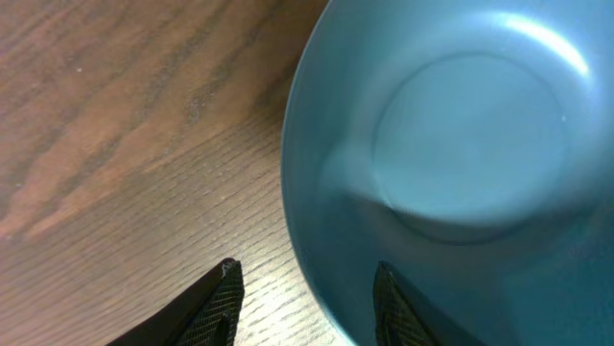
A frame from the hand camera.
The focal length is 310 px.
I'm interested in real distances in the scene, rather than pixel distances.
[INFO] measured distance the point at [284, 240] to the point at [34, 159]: 13.7 centimetres.
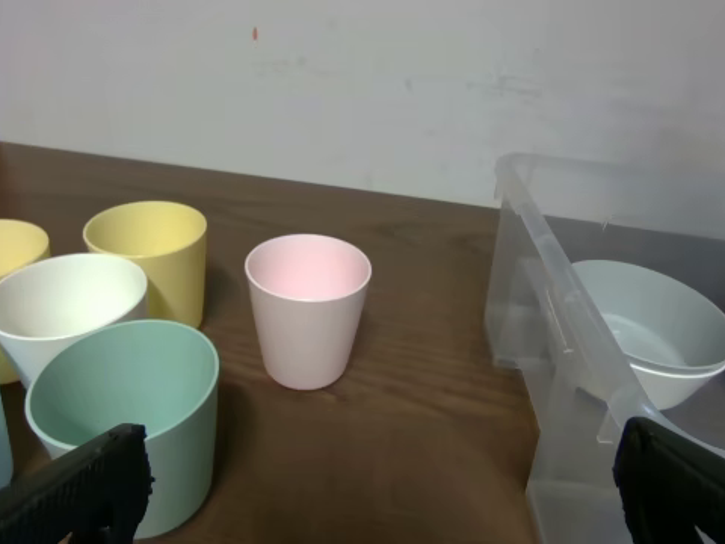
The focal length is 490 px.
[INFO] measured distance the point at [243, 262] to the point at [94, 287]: 17.3 centimetres.
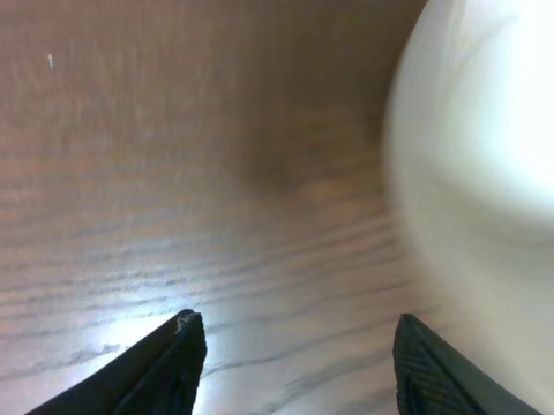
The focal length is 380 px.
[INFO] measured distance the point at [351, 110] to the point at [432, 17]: 4.5 centimetres.
